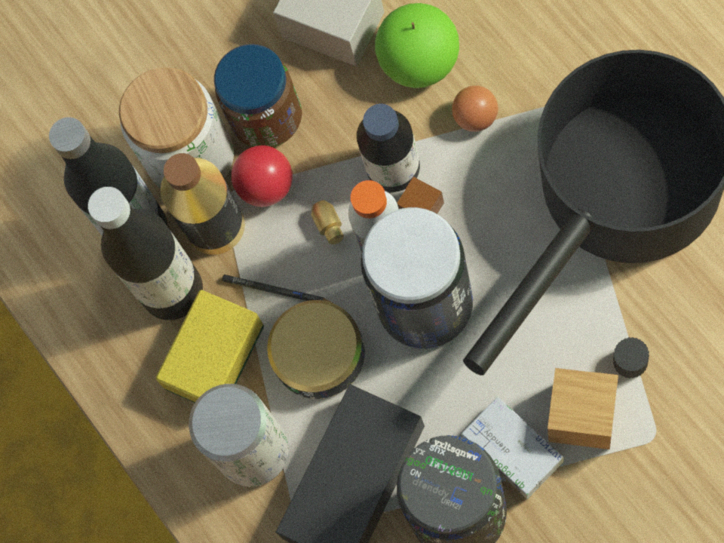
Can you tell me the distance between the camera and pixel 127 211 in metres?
1.36

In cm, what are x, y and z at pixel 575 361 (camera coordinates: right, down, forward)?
(19.0, 8.0, 149.9)

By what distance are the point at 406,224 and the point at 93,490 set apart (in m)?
1.16

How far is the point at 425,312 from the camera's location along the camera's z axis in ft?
4.62

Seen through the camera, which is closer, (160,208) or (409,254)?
(409,254)

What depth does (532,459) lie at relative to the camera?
1453 mm

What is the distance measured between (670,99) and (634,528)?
1.298ft

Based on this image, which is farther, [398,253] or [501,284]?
[501,284]

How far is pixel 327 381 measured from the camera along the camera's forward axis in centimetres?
148.4

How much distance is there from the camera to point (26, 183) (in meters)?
1.62

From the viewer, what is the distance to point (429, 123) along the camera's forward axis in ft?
5.21

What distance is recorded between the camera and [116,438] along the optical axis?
5.017ft

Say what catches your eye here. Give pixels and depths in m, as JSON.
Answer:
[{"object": "box", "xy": [351, 471], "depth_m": 1.450}, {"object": "can", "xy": [316, 349], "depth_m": 1.494}]

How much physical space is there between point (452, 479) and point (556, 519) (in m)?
0.16

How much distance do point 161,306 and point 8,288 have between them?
0.17 m

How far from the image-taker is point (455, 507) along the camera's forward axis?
1330 mm

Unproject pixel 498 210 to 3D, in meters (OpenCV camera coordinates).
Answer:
(0.126, -0.056, 1.551)
